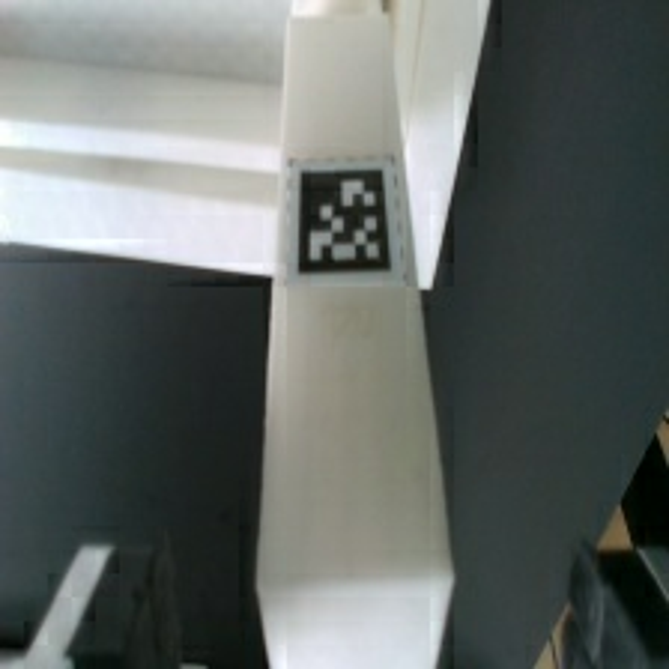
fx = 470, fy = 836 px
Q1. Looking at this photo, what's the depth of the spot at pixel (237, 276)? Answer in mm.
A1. 233 mm

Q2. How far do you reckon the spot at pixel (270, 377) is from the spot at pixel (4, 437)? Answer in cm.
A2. 26 cm

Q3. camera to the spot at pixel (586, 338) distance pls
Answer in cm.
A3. 26 cm

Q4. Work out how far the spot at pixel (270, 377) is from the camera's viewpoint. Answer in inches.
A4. 4 in

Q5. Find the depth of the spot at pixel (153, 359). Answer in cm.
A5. 26 cm

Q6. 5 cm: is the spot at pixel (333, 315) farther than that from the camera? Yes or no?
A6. yes

